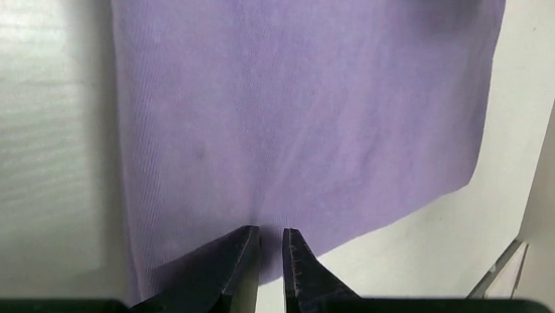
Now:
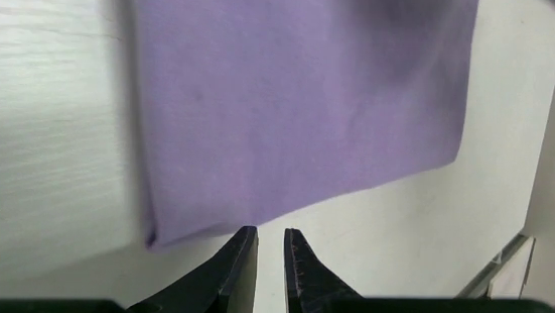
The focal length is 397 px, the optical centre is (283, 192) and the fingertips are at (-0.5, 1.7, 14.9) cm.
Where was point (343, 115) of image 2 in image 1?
[357, 152]
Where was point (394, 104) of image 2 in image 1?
[412, 133]
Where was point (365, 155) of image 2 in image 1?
[380, 193]
